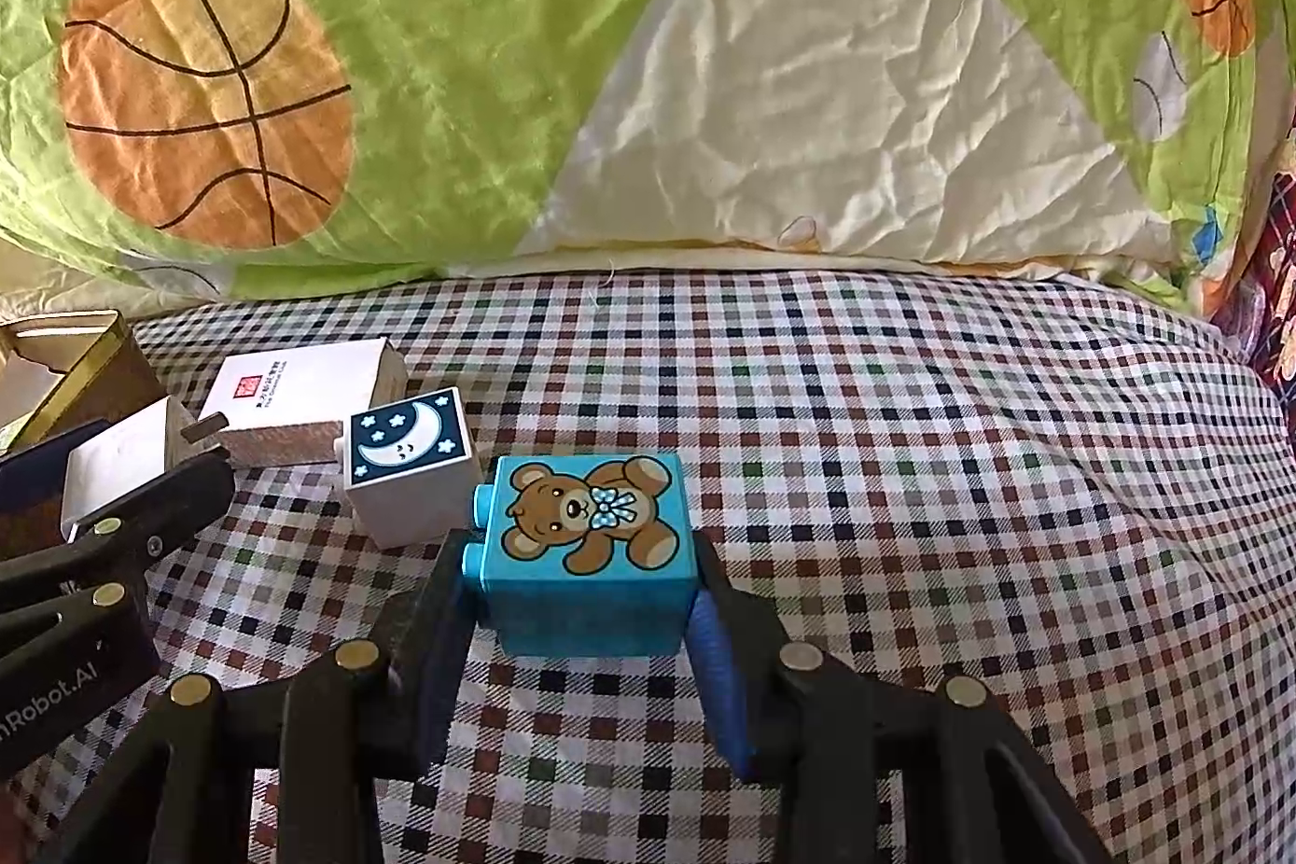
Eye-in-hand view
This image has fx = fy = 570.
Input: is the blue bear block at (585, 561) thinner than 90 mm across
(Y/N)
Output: Y.
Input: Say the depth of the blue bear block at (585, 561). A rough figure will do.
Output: Around 96 mm.
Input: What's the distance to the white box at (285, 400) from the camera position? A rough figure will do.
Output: It's roughly 183 mm from the lens.
